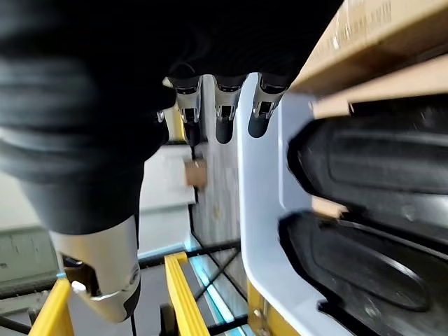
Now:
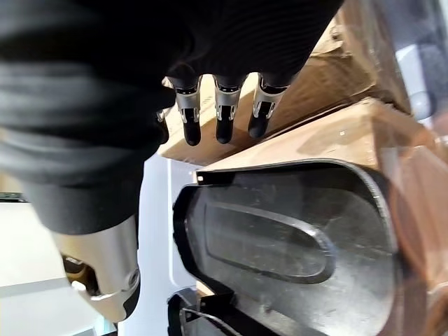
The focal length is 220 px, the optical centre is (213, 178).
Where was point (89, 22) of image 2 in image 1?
on the gripper
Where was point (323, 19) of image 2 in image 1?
on the gripper
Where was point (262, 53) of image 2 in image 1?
on the gripper
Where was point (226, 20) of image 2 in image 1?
on the gripper
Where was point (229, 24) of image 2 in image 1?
on the gripper
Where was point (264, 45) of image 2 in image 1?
on the gripper
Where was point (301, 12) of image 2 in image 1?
on the gripper
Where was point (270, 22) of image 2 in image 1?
on the gripper
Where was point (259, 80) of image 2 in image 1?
on the gripper
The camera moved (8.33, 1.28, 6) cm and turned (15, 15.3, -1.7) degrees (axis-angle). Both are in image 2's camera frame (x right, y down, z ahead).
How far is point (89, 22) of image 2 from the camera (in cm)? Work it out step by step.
Match in image 1: it moves with the camera, so can't triangulate
Depth by eye ≈ 4.0 cm
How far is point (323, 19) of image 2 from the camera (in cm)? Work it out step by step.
Match in image 1: it moves with the camera, so can't triangulate
Depth by eye ≈ 6.7 cm
